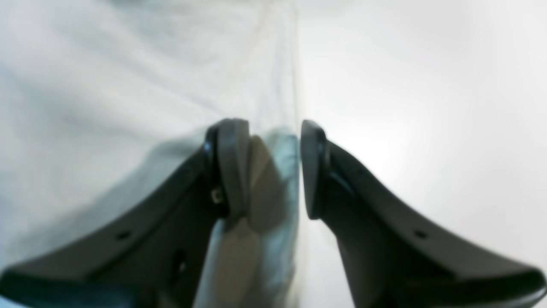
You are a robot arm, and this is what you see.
Tell me the distance from the camera to the spot at pixel (318,73). Give it in inches.
5.3 in.
How much is the distance from the spot at pixel (444,106) to the spot at pixel (472,23) (inches)?
3.4 in.
The spot at pixel (472,23) or the spot at pixel (444,106), farther from camera?
The spot at pixel (472,23).
